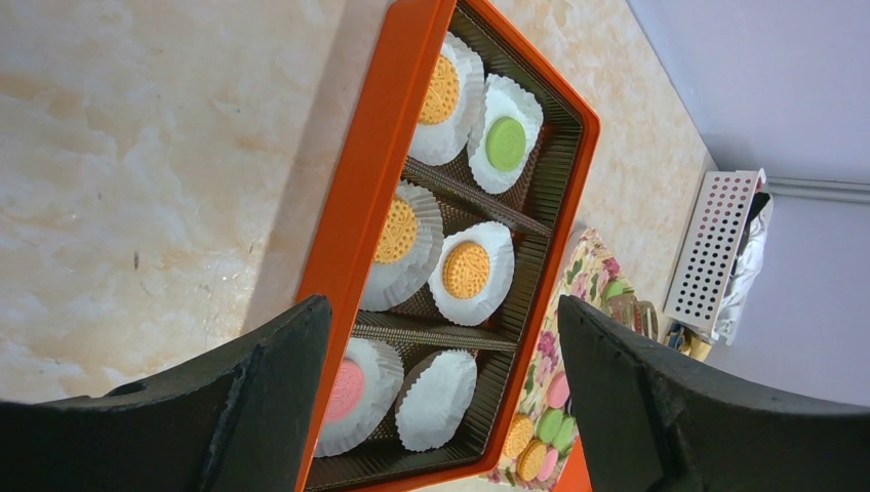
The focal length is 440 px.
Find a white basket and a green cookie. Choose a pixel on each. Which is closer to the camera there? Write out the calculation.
White basket: at (699, 284), depth ≈ 74.8 cm
Green cookie: at (506, 137), depth ≈ 37.5 cm
Depths: 37.5 < 74.8
Answer: green cookie
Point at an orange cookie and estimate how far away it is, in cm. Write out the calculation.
Position in the image: (397, 240)
Edge pixels: (389, 263), (409, 204)
Apparent span = √((409 − 389)² + (263 − 204)²) = 62 px
Real span ≈ 4.3 cm
Depth = focal length × real span ÷ apparent span = 440 × 4.3 ÷ 62 = 30.5 cm
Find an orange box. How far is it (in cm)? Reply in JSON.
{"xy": [357, 224], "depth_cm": 25.4}
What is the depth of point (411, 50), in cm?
25.5
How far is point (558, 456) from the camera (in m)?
0.581
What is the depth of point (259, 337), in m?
0.105
